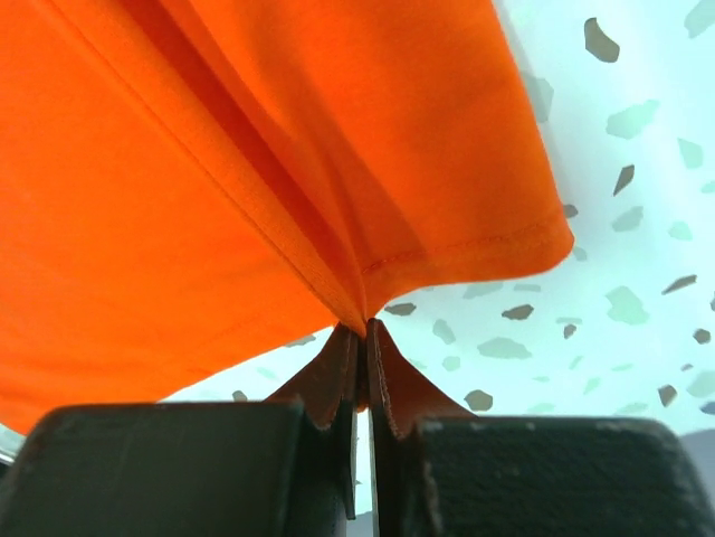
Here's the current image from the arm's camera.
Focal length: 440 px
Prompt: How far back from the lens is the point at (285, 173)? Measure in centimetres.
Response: 14.0 cm

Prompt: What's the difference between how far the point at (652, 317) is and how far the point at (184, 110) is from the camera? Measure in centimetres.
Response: 5.4 cm

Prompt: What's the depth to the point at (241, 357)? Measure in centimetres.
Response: 20.9 cm

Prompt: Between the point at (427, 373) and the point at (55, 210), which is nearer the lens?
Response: the point at (55, 210)

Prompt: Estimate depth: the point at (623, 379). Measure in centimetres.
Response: 20.8 cm

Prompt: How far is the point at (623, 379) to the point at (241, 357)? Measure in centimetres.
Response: 18.3 cm

